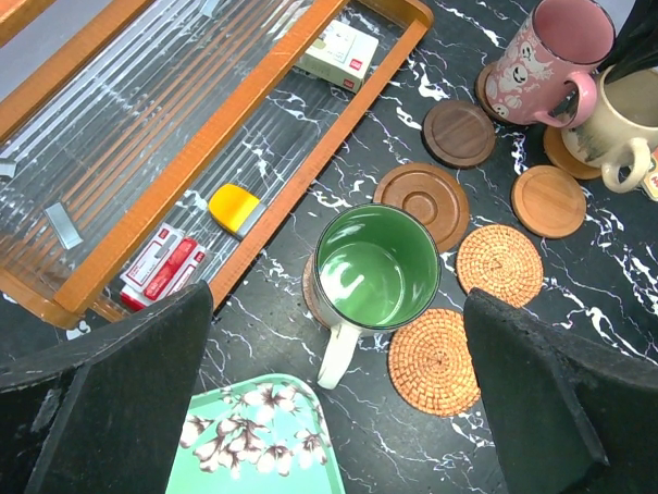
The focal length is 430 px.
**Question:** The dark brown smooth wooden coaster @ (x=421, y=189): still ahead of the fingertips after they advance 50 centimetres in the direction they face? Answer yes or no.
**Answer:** No.

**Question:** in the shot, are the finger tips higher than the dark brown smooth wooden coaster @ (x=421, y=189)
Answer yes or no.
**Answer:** No.

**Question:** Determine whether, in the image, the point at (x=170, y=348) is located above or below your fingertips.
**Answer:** Below.

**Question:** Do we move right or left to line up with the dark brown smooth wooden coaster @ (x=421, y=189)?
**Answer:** Right.

